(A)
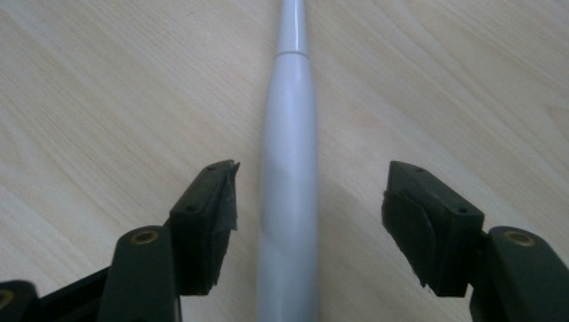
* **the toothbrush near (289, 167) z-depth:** 0.124 metres
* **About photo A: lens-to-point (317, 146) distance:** 0.134 metres
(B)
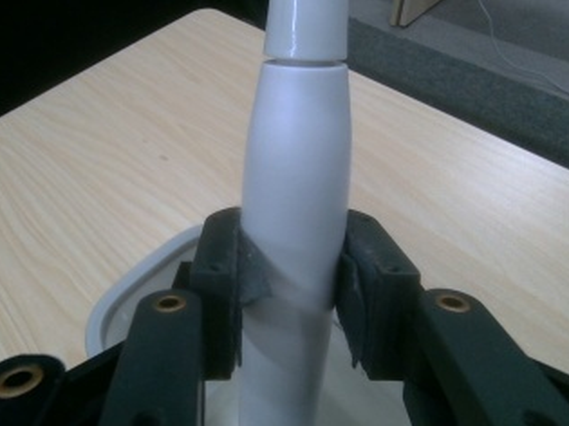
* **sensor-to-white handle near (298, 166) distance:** 0.082 metres
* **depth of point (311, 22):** 0.078 metres
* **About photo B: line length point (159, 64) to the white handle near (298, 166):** 0.400 metres
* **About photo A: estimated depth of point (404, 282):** 0.139 metres
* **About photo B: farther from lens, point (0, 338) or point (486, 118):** point (486, 118)
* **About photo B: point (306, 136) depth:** 0.080 metres
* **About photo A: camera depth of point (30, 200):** 0.144 metres
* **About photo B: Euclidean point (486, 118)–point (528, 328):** 1.230 metres
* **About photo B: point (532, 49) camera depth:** 1.482 metres
